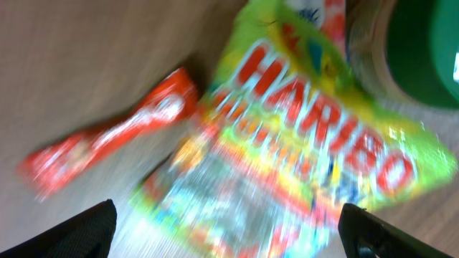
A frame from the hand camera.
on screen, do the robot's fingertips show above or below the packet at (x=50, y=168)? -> below
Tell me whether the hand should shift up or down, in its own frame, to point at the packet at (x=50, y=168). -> down
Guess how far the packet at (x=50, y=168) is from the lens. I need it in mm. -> 194 mm
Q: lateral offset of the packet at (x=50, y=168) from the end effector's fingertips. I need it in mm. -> 149 mm left
